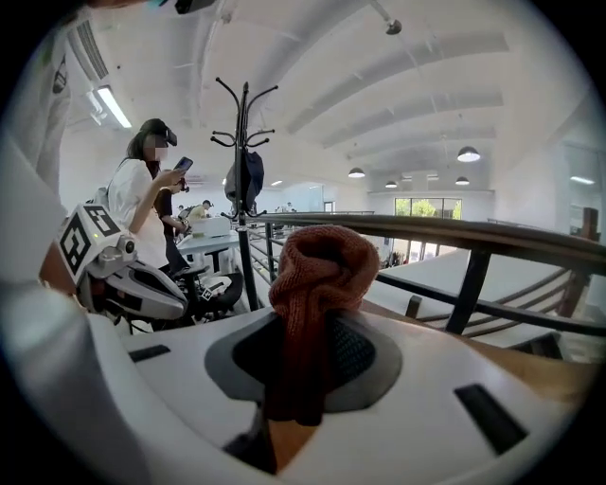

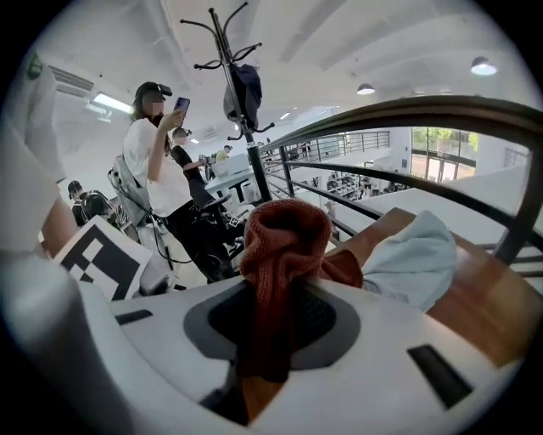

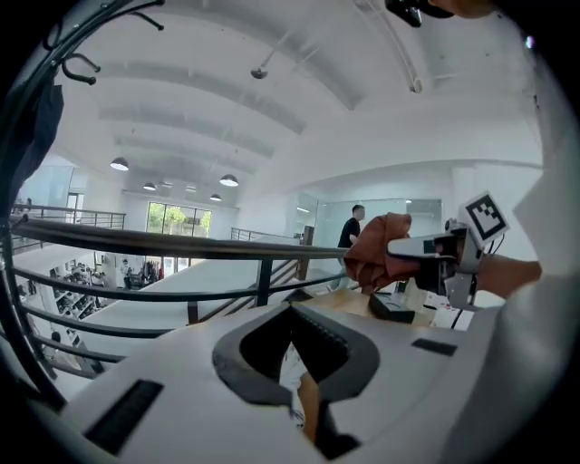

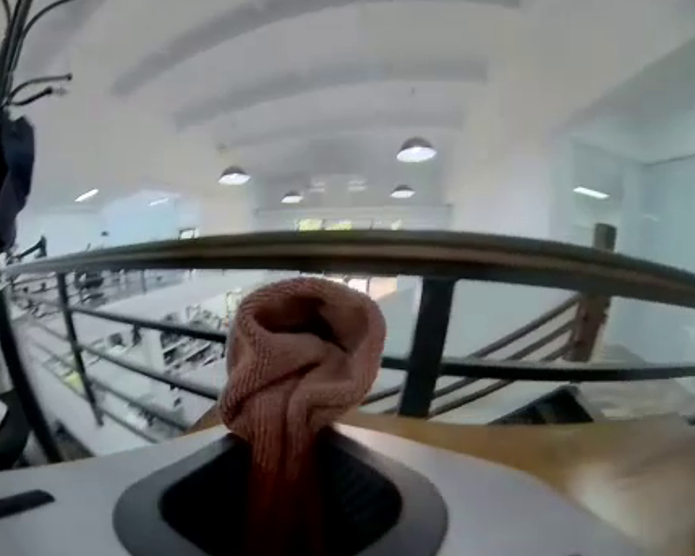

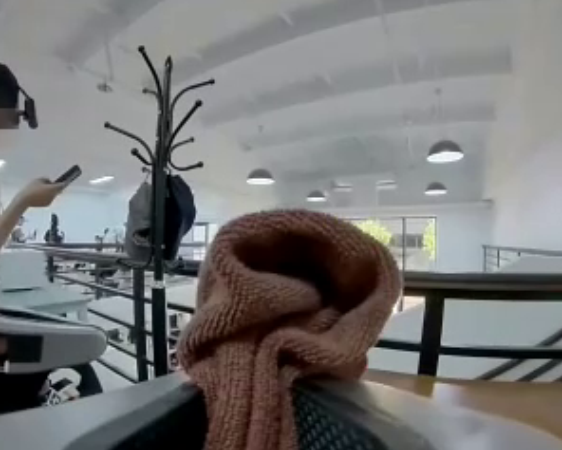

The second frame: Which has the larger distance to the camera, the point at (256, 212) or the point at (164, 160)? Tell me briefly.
That would be the point at (164, 160).
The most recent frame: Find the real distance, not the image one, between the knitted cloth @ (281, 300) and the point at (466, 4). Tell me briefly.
They're about 162.3 inches apart.
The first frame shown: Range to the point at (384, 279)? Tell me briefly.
Looks like 19.5 inches.
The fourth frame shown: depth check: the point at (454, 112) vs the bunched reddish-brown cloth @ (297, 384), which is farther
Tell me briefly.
That's the point at (454, 112).
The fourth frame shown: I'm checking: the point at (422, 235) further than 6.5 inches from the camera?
Yep
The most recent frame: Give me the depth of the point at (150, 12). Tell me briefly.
106.8 inches or so.
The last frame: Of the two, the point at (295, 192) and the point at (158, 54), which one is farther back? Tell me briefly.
Probably the point at (295, 192).
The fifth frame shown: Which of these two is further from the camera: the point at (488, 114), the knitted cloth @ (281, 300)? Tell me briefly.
I'd go with the point at (488, 114).
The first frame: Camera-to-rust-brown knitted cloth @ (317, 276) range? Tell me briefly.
3.5 inches.
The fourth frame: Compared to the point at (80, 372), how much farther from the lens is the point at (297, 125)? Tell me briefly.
151.8 inches farther.
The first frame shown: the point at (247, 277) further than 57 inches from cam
Nope
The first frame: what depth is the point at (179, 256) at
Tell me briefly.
I'd estimate 42.0 inches.
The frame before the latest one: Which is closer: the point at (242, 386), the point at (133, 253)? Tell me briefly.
Going with the point at (242, 386).
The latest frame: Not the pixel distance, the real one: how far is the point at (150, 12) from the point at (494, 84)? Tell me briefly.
191.0 inches or so.
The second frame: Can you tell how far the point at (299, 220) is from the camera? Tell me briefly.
3.9 inches.
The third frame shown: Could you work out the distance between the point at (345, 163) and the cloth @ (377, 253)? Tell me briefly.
roughly 94.7 inches
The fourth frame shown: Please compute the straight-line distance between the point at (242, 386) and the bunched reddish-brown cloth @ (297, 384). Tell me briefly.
The distance is about 0.8 inches.
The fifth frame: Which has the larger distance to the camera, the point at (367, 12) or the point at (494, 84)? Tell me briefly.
The point at (494, 84) lies farther out.
